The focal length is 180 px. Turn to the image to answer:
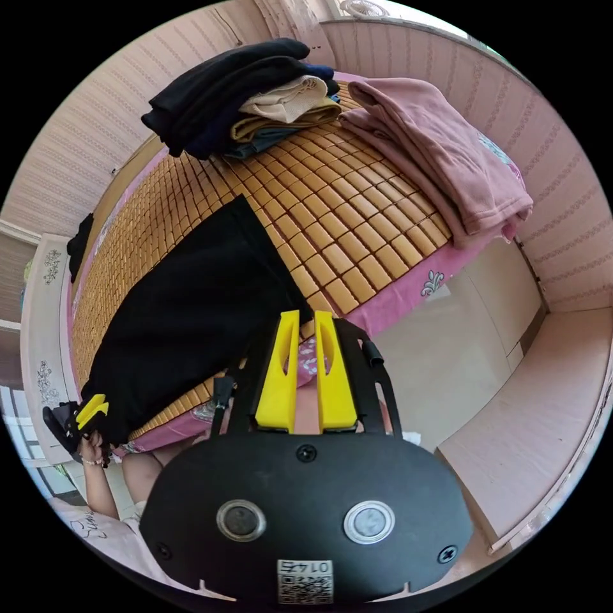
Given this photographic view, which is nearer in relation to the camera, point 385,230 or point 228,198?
point 385,230

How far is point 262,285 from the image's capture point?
0.219 meters

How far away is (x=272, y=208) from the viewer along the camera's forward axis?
232 mm

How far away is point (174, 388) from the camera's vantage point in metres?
0.234

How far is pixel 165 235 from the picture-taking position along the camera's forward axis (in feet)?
0.936

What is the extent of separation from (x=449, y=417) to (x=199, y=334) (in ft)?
3.112

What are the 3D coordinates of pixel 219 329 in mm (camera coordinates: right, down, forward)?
(-119, 21, 223)

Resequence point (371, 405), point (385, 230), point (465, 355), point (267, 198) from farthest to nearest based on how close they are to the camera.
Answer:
point (465, 355)
point (267, 198)
point (385, 230)
point (371, 405)

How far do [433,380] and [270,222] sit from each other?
790mm

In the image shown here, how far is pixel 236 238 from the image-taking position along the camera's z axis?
23.3cm

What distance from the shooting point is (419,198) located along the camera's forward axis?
0.187 metres

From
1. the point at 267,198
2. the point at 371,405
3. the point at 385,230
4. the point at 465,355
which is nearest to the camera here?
the point at 371,405

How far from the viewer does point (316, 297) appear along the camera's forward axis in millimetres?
205

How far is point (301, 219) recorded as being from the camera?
219 mm

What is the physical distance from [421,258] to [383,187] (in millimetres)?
114

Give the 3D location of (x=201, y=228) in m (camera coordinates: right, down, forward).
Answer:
(-0.182, -0.143, 0.253)

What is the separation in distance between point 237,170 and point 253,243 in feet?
0.613

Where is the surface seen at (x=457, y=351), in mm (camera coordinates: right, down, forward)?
(628, 160, 595)

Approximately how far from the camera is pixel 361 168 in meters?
0.209

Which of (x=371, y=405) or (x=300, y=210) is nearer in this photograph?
(x=371, y=405)

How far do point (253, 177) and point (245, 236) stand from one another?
0.125 metres

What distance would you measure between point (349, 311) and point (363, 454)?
0.529 ft

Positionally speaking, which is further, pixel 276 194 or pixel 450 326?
pixel 450 326
